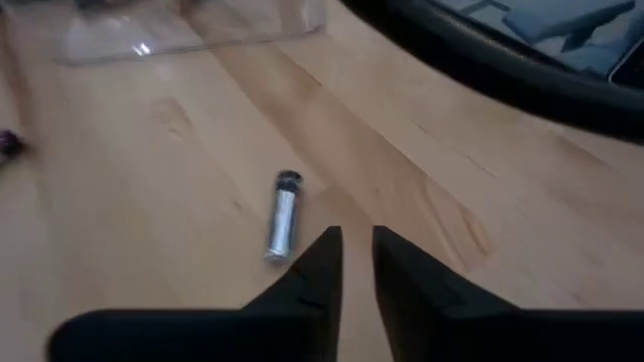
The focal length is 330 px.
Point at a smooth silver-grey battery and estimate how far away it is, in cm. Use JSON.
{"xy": [282, 215], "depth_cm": 16.1}
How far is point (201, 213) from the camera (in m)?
0.17
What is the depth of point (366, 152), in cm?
19.5
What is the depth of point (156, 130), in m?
0.21
